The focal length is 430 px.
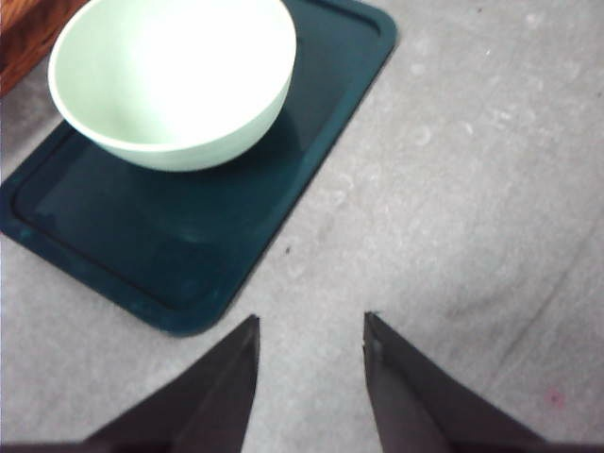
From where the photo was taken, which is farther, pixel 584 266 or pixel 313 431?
pixel 584 266

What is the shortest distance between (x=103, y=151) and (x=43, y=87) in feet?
0.252

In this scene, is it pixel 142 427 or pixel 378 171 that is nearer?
pixel 142 427

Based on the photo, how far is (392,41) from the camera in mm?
307

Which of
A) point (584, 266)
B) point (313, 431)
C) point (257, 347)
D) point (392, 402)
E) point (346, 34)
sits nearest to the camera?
point (392, 402)

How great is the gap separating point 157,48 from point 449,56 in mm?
202

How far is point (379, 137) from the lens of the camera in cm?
28.2

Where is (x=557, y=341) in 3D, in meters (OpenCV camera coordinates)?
(0.131, 0.062, 0.228)

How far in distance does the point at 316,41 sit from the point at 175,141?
127 mm

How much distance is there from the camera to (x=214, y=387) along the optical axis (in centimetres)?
8.3

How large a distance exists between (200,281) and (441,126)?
183mm

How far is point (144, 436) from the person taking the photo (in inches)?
2.69

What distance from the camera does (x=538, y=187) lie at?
26.5 centimetres

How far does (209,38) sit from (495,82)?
198 millimetres

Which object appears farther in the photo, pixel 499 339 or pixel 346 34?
pixel 346 34

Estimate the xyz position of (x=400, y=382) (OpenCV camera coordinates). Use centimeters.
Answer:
(1.8, 3.2, 8.6)

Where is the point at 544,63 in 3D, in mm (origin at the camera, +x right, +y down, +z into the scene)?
(166, -115, 305)

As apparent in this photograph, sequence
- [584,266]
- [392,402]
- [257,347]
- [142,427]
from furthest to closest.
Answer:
[584,266] → [257,347] → [392,402] → [142,427]

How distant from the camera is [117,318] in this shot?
236 millimetres

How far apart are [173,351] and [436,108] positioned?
0.225 meters

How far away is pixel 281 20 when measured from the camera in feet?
0.798

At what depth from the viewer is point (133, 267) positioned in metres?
0.244

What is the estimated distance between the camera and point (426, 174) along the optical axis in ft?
0.886
